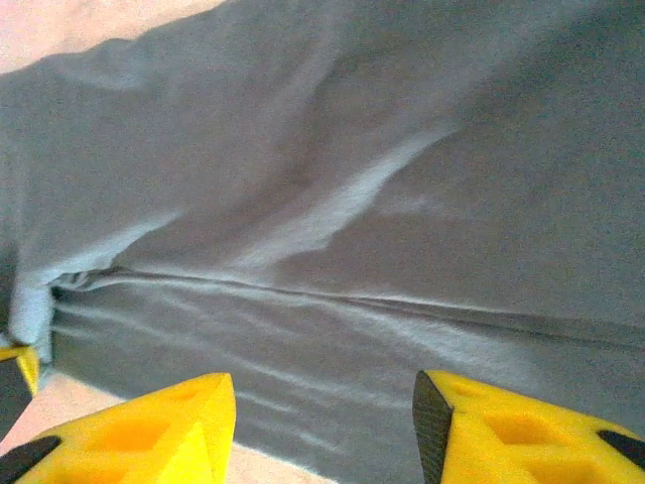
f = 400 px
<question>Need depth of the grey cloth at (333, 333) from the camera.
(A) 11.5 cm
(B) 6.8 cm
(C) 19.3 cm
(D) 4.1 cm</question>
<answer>(C)</answer>
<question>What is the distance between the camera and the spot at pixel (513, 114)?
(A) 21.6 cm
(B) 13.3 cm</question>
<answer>(B)</answer>
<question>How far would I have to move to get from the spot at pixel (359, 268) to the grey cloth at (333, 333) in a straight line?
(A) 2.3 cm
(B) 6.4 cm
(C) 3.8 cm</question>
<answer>(C)</answer>
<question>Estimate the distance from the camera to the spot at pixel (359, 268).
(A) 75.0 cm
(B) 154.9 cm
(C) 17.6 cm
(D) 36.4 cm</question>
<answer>(C)</answer>
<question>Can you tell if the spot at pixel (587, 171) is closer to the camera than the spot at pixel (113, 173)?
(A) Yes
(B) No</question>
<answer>(A)</answer>
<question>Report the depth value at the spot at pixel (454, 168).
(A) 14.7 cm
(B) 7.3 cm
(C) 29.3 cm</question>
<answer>(A)</answer>
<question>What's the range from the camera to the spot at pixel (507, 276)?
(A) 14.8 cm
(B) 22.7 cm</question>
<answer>(A)</answer>
